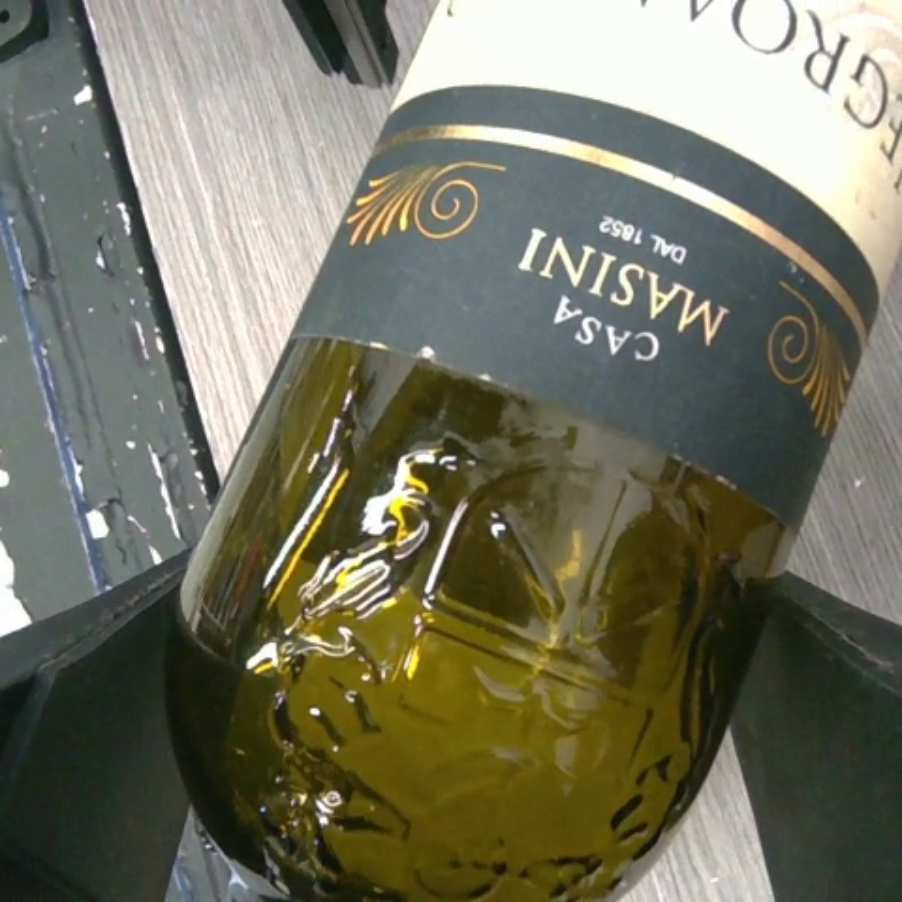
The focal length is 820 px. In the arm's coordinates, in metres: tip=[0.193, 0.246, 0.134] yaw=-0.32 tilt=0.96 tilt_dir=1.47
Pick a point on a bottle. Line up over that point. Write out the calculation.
Bottle: at (523, 474)
Where the gripper would land: (466, 559)
Error right in the image ≈ 0.024 m
Error up in the image ≈ 0.013 m
Image right, in the arm's axes = (cos(yaw), sin(yaw)) = (cos(-0.32), sin(-0.32)) = (0.949, -0.315)
Image up, in the arm's axes = (-sin(yaw), cos(yaw)) = (0.315, 0.949)
Move = error right × image right + error up × image up = 0.024 × (0.949, -0.315) + 0.013 × (0.315, 0.949) = (0.027, 0.005) m
Goal = tip + move = (0.193, 0.246) + (0.027, 0.005) = (0.220, 0.251) m
Distance to move = √(0.027² + 0.005²) = 0.027 m
Lined up already (within 0.02 m)? 0.027 ≥ 0.02, so no
